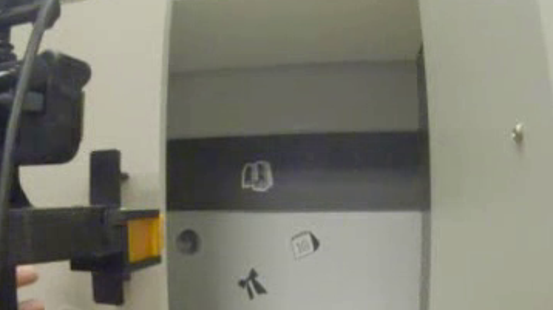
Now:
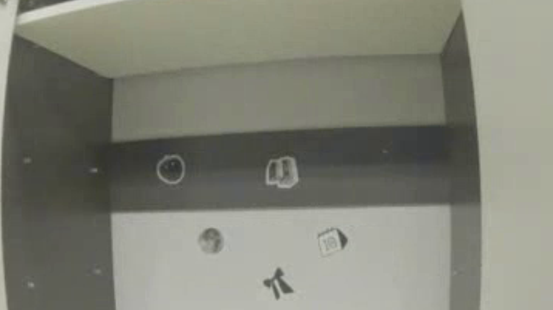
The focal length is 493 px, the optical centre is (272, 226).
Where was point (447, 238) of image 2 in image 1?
[417, 243]
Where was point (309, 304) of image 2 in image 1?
[281, 305]
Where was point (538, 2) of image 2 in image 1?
[470, 19]
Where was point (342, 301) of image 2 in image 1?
[313, 303]
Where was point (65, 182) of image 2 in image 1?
hidden
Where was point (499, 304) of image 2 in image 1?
out of view
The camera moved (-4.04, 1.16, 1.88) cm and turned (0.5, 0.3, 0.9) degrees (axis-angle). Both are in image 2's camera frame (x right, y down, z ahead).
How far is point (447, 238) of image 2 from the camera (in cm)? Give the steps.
In image 1: (417, 243)
Lens distortion: too large to triangulate
Depth by eye: about 65.9 cm
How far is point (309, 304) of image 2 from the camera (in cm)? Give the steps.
In image 1: (281, 305)
Lens distortion: too large to triangulate
Depth by eye: about 71.0 cm
